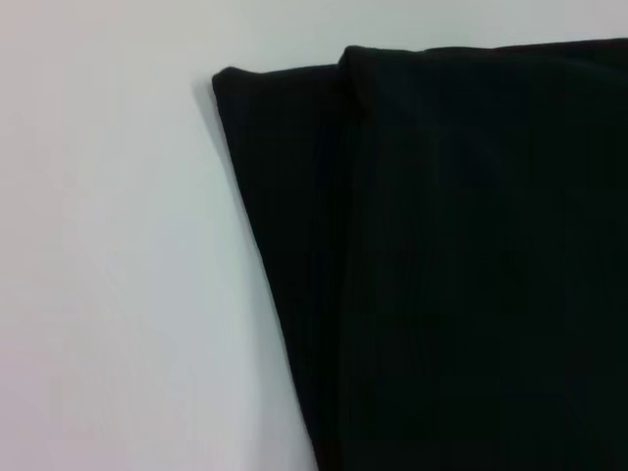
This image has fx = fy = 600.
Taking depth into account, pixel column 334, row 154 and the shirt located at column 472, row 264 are 7 centimetres apart.
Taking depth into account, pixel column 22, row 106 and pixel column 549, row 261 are 22 centimetres apart.
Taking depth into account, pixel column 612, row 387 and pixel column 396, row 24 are 19 centimetres apart.
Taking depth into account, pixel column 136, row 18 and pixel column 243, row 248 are 12 centimetres apart.
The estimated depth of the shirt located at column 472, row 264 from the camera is 25 centimetres.
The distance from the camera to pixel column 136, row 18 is 27 centimetres.
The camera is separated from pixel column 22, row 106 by 24 centimetres.
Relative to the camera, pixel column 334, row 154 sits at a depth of 26 centimetres.
